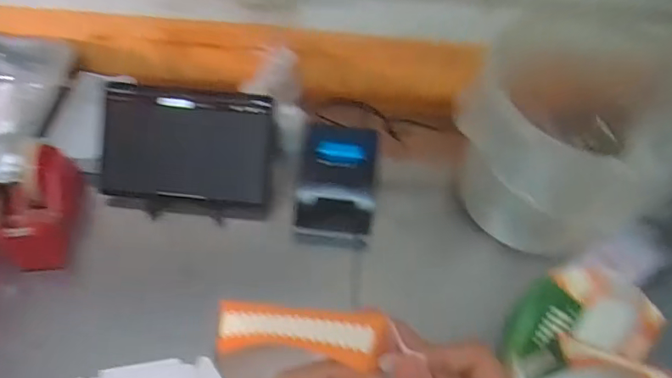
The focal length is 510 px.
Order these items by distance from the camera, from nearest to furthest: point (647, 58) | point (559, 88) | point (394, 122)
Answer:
1. point (647, 58)
2. point (559, 88)
3. point (394, 122)

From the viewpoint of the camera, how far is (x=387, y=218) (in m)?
0.88

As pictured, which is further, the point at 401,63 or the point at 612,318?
the point at 401,63

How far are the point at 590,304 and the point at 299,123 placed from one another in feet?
1.45

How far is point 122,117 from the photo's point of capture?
2.332 ft

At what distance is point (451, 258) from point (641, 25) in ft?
1.40

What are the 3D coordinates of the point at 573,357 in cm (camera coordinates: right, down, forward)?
(21.0, 14.9, 45.0)

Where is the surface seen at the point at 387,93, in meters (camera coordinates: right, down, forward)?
(0.083, -0.155, 0.828)

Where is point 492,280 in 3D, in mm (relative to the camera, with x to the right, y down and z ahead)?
(246, 145, 800)

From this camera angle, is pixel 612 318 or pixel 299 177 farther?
pixel 299 177

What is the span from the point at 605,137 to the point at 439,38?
10.80 inches

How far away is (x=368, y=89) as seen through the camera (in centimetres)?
83.1

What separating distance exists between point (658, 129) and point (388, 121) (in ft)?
1.25

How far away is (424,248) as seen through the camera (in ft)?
2.83

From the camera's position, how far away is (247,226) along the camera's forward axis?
732 millimetres

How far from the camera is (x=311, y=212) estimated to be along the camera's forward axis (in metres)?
0.70

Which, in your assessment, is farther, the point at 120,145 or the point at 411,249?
the point at 411,249

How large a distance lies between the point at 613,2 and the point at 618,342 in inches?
18.00

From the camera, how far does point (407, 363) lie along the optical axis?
0.29 m

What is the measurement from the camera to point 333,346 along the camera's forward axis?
11.43 inches

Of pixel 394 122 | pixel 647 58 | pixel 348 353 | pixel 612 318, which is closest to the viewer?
pixel 348 353

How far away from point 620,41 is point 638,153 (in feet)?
0.51

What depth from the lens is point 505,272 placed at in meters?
0.79
